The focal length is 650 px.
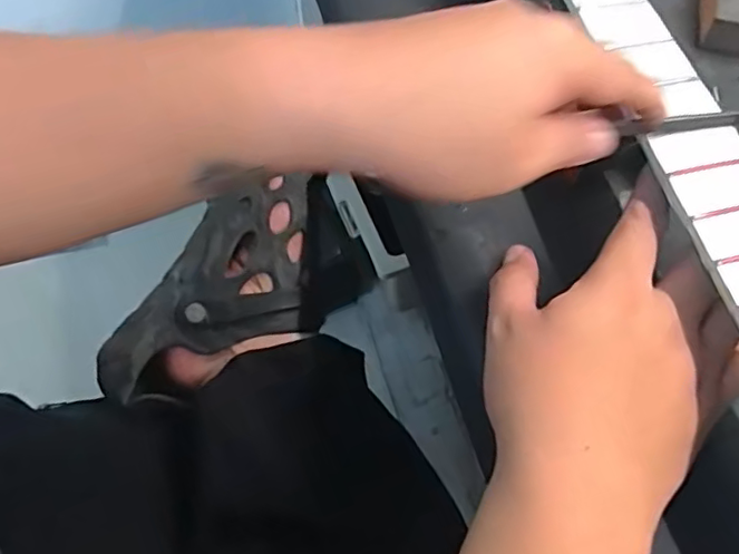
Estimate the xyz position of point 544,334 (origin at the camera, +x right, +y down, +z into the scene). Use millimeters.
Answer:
(79, 26, 286)

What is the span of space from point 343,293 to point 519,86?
979 mm

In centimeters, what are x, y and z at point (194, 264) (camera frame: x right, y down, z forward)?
(-13.0, -0.9, 49.2)

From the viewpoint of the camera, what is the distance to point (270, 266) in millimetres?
485

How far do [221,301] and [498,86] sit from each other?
1.010 ft

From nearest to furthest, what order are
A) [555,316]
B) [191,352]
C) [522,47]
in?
[522,47], [555,316], [191,352]

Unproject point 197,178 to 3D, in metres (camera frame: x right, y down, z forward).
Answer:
(-0.066, -0.038, 0.255)

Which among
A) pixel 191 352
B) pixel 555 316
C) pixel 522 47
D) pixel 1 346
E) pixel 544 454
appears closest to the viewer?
pixel 522 47

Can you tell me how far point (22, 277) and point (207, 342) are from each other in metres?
0.77

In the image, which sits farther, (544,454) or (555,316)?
(555,316)

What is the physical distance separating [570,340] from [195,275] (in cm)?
30.1

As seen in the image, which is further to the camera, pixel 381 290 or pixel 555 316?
pixel 381 290

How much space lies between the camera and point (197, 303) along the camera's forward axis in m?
0.48

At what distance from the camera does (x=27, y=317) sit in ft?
3.64

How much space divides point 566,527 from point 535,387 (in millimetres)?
57

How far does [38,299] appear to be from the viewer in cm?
111.5

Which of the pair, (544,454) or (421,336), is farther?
(421,336)

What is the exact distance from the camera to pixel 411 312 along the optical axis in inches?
45.49

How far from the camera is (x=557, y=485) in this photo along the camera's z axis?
0.833 feet

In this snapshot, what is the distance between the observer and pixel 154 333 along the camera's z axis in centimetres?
49.1

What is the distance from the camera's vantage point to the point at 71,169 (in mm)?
261

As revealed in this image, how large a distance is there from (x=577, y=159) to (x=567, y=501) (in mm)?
143

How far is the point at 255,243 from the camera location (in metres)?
0.48
